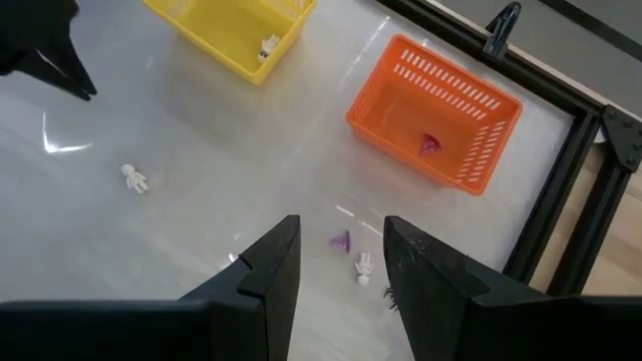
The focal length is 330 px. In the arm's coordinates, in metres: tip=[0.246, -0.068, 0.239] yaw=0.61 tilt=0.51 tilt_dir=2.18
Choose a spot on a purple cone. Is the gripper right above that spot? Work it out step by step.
Purple cone: pixel (342, 241)
Where the gripper would land: (327, 230)
Offset right in the image ~ 0.016 m
Offset up in the image ~ -0.011 m
Image right, in the arm's axes = (cos(yaw), sin(yaw)) = (cos(0.61), sin(0.61)) = (0.820, 0.573)
Image up, in the arm's axes = (-sin(yaw), cos(yaw)) = (-0.573, 0.820)
Move = offset right * image right + offset up * image up = 0.016 * (0.820, 0.573) + (-0.011) * (-0.573, 0.820) = (0.019, 0.000) m
New position = tip + move = (0.246, -0.068) + (0.019, 0.000) = (0.265, -0.068) m
Length of the move = sqrt(0.019**2 + 0.000**2) = 0.019 m
Lined up (within 0.02 m)? 0.019 < 0.02, so yes
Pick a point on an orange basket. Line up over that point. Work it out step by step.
Orange basket: pixel (437, 112)
Where the gripper would land: (327, 230)
Offset right in the image ~ 0.129 m
Offset up in the image ~ 0.138 m
Image right, in the arm's axes = (cos(yaw), sin(yaw)) = (cos(0.61), sin(0.61)) = (0.820, 0.573)
Image up, in the arm's axes = (-sin(yaw), cos(yaw)) = (-0.573, 0.820)
Move = offset right * image right + offset up * image up = 0.129 * (0.820, 0.573) + 0.138 * (-0.573, 0.820) = (0.027, 0.187) m
New position = tip + move = (0.246, -0.068) + (0.027, 0.187) = (0.273, 0.119) m
Length of the move = sqrt(0.027**2 + 0.187**2) = 0.189 m
Lined up before moving (within 0.02 m)? 0.189 >= 0.02, so no
